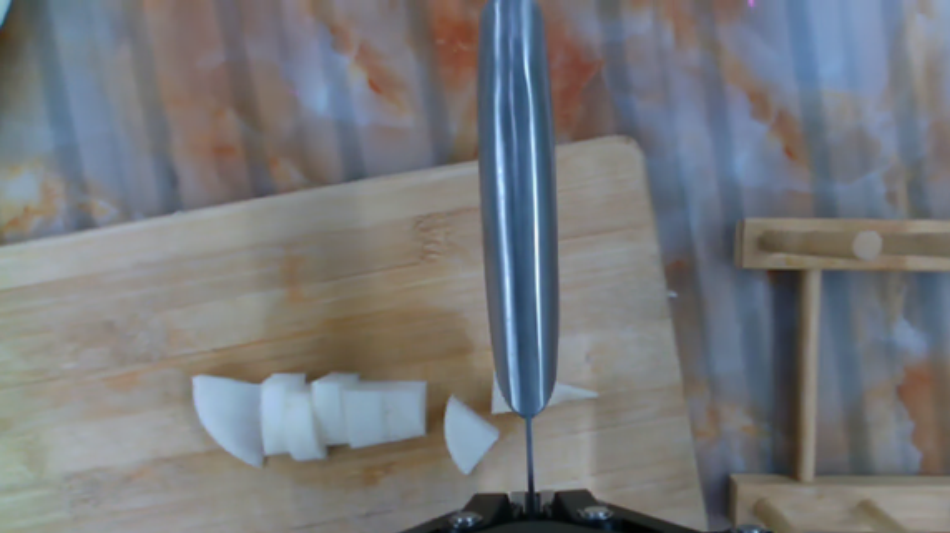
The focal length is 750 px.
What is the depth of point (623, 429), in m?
0.320
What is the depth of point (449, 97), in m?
0.327
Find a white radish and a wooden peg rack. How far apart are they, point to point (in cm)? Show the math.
White radish: at (470, 434), depth ≈ 30.3 cm
Wooden peg rack: at (894, 507), depth ≈ 32.6 cm
Offset in the image plane ≈ 18.5 cm
Depth offset = 32.6 − 30.3 = 2.3 cm
Distance = √(offset in the image plane² + depth offset²) = √(18.5² + 2.3²) = 18.6 cm
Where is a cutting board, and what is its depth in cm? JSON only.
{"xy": [319, 281], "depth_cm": 31.5}
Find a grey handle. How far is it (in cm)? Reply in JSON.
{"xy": [519, 190], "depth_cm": 16.3}
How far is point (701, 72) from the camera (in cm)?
32.7
